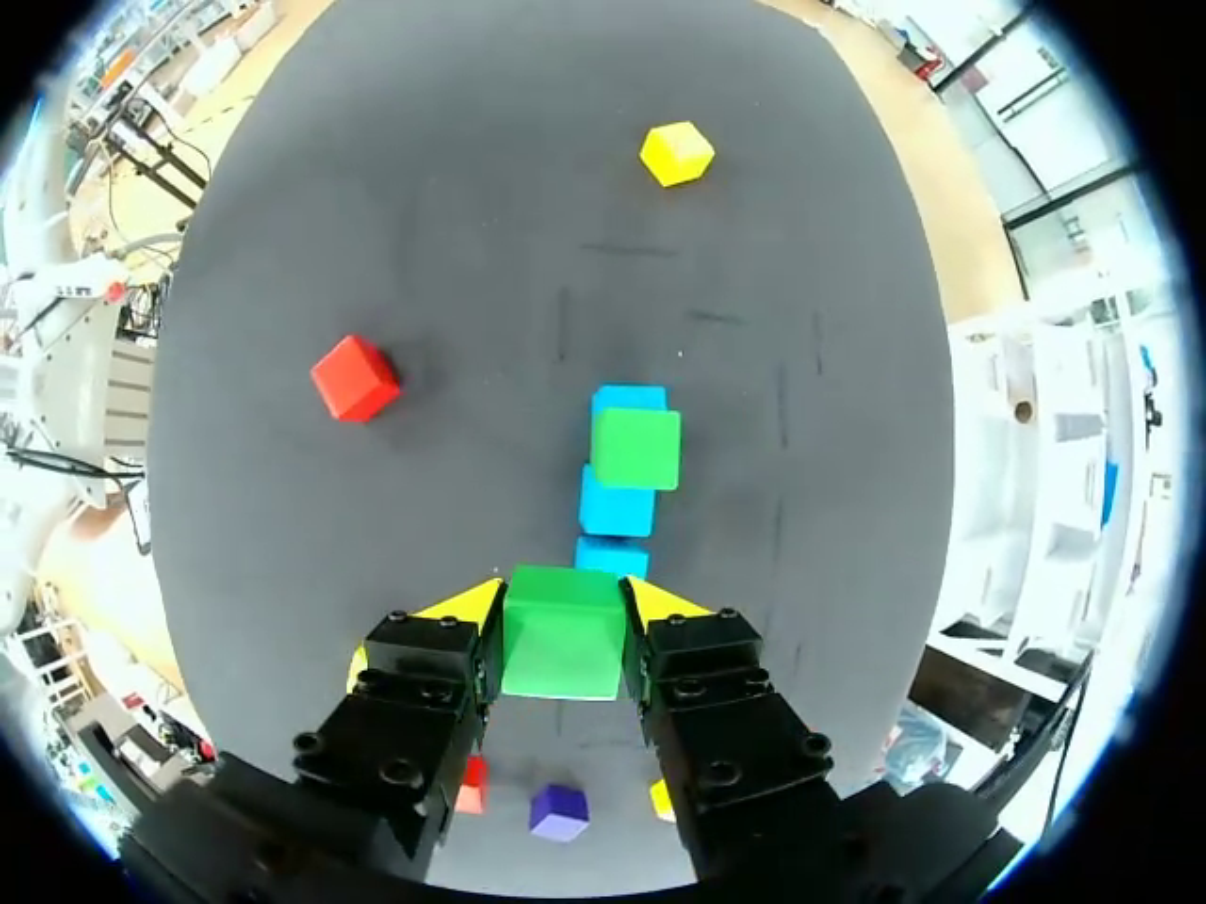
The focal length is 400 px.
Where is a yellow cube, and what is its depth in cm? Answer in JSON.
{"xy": [675, 151], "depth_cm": 18.2}
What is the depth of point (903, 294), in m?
0.227
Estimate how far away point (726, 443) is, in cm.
21.0
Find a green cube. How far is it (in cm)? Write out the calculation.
Position in the image: (634, 441)
Edge pixels: (592, 449), (679, 449)
Apparent size = 679 - 592 = 87 px
Real size ≈ 3.3 cm
Distance from the camera = focal length × real size / apparent size = 400 × 3.3 / 87 = 15.2 cm
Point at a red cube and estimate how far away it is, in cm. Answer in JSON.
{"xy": [353, 377], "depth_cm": 16.4}
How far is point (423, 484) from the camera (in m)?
0.195
